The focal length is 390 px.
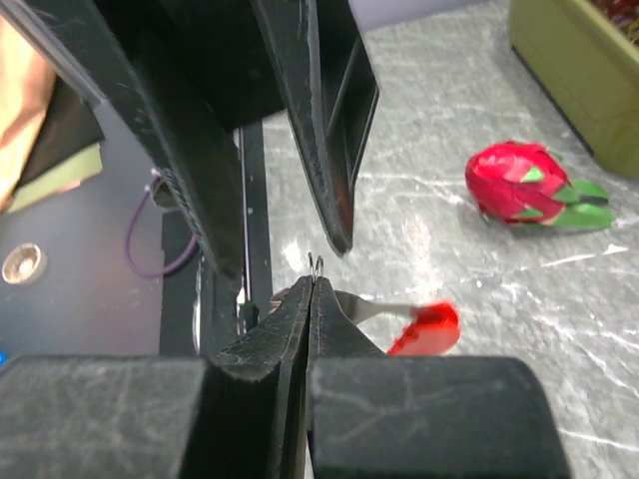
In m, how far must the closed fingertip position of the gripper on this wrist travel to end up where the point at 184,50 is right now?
0.104

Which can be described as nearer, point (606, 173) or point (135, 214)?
point (606, 173)

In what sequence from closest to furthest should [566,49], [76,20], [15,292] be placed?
[76,20], [566,49], [15,292]

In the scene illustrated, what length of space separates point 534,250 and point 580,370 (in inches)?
5.57

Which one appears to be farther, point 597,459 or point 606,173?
point 606,173

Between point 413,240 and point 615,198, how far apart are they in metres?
0.255

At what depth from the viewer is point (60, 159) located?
2.315ft

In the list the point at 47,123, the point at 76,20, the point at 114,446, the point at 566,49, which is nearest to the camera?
the point at 114,446

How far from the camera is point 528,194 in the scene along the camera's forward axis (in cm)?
43.0

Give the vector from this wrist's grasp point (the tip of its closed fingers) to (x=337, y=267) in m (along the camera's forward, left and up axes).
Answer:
(0.365, -0.020, -0.021)

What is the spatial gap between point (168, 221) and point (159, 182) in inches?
3.23

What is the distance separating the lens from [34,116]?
0.748 metres

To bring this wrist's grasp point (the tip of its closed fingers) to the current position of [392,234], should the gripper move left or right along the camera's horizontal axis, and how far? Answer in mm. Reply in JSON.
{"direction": "right", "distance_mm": 93}

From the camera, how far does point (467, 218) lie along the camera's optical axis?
51.2 centimetres

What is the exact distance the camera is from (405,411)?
0.031 m

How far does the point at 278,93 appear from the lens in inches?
6.76

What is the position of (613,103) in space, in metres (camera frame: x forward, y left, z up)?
(0.429, -0.317, 0.149)

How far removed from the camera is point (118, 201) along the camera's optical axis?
0.639m

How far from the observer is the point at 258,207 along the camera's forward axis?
1.925 ft

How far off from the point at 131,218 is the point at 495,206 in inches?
20.87

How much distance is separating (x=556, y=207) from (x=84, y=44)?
1.525 feet

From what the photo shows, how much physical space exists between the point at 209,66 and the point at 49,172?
0.708m

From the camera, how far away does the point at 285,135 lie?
64.1cm

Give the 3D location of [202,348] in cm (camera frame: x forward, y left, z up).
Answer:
(49.4, 15.7, -14.1)

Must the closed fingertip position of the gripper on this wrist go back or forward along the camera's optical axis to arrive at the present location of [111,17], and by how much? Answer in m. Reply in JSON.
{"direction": "back", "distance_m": 0.028}

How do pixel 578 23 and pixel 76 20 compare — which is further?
pixel 578 23

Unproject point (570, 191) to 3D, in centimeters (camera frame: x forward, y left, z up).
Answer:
(44.1, -27.6, 5.3)
